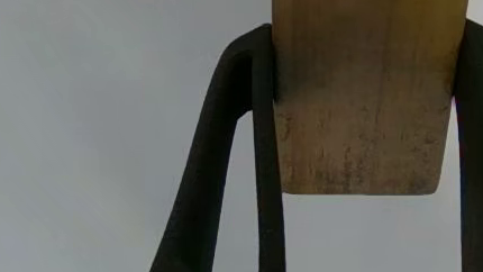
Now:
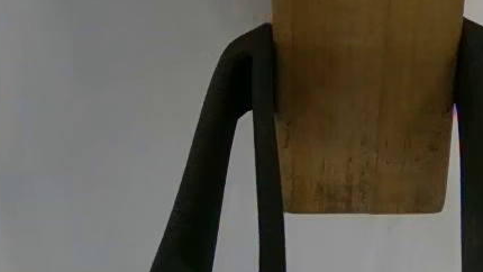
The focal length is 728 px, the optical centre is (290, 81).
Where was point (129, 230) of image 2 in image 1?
hidden
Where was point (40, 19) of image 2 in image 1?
out of view
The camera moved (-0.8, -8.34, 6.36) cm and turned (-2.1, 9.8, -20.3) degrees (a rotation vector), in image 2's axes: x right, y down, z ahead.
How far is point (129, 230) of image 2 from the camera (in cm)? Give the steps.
Same point in image 1: hidden, so can't triangulate
Depth by eye ~ 22.9 cm
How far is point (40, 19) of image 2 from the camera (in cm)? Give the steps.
Same point in image 1: out of view, so can't triangulate
Depth by eye ~ 20.3 cm
